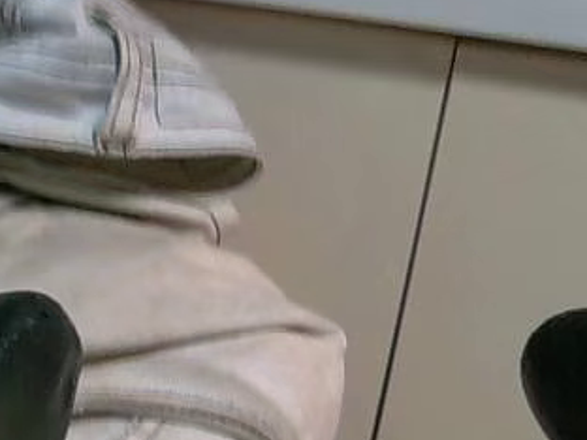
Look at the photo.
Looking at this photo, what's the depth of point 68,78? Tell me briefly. Point 68,78 sits 9.8 in from the camera.
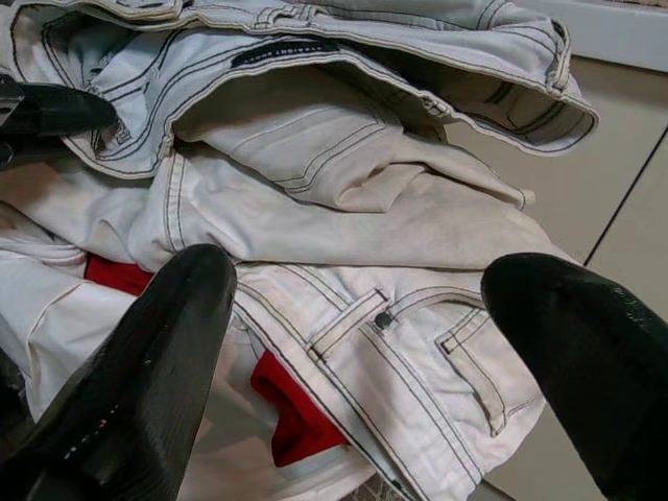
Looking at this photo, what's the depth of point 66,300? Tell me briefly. Point 66,300 sits 8.9 in from the camera.
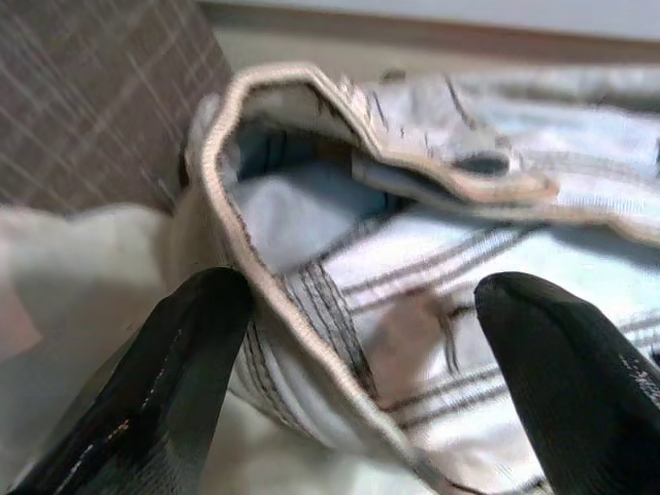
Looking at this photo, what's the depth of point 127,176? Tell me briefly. Point 127,176 sits 9.5 in from the camera.
